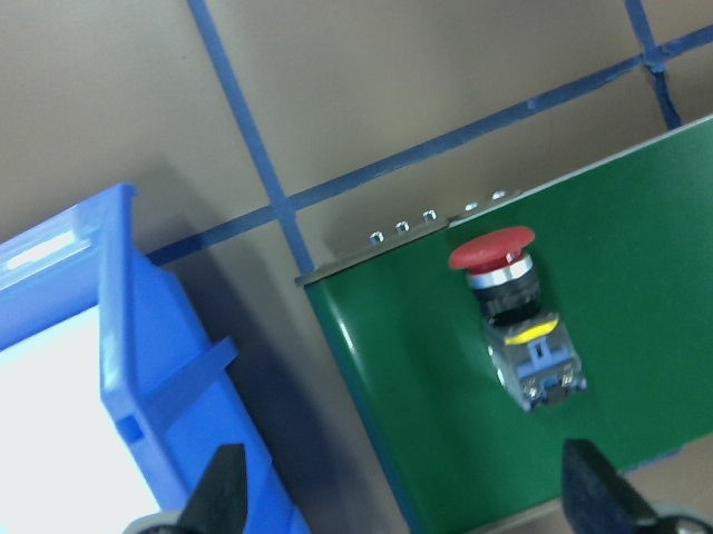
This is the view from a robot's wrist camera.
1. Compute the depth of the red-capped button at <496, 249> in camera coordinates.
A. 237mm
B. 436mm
A
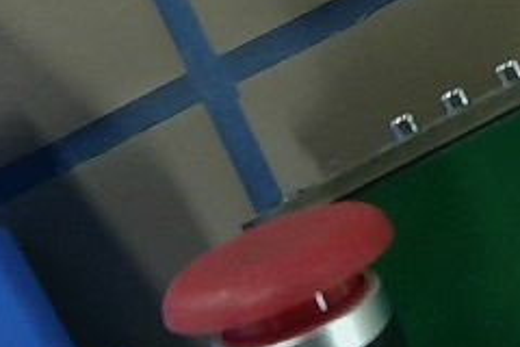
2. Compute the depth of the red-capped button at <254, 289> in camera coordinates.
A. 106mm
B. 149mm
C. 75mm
B
